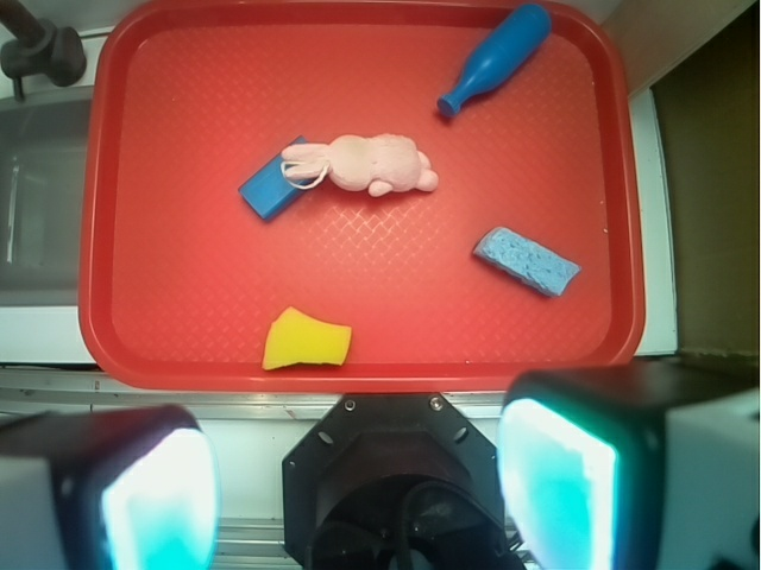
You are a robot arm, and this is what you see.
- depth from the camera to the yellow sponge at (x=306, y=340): 10.3in
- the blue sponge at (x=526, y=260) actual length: 2.8in
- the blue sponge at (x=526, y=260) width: 1.2in
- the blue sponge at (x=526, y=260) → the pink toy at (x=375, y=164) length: 4.9in
